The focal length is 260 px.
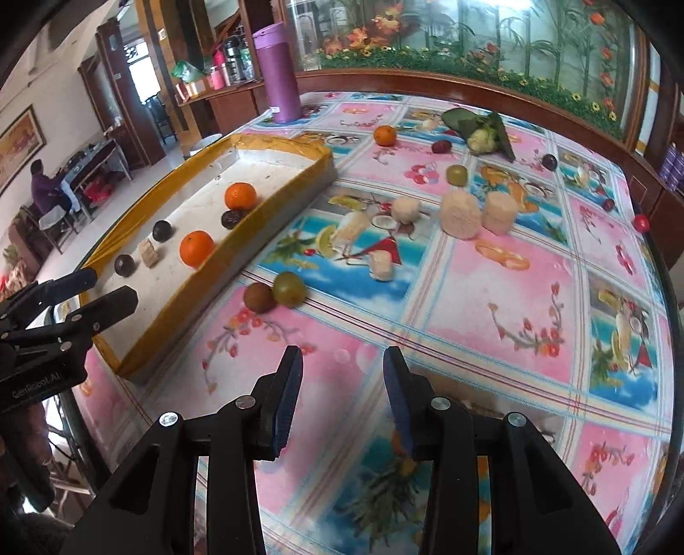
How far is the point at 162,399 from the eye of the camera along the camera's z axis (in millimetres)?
149

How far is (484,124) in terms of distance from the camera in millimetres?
273

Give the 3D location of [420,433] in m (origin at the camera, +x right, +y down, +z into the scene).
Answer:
(0.024, 0.044, 0.067)

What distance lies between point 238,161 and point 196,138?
6.630 feet

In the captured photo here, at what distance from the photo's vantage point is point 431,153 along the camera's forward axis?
0.306 meters

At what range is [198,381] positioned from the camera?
158 millimetres

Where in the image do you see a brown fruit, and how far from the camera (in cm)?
[259, 297], 17.7 cm

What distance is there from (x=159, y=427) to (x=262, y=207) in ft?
0.583

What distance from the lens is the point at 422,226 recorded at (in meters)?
0.221

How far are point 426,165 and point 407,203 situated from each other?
0.374 ft

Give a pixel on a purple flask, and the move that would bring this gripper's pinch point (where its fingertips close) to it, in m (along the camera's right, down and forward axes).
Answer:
[282, 74], offset (-0.108, -0.431, 0.235)

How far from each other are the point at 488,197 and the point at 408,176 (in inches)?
4.08

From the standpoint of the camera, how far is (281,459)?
125 millimetres

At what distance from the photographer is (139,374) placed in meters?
0.146

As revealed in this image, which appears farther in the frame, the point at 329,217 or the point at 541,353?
the point at 329,217

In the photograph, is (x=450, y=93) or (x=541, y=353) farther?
(x=450, y=93)

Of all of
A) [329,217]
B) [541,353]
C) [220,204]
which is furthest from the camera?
[220,204]

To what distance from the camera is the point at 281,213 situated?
224 millimetres

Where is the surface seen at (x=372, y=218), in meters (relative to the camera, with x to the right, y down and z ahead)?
(0.029, -0.061, 0.234)

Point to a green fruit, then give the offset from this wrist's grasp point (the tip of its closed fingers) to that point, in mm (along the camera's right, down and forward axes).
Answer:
[289, 288], offset (-35, -34, 47)
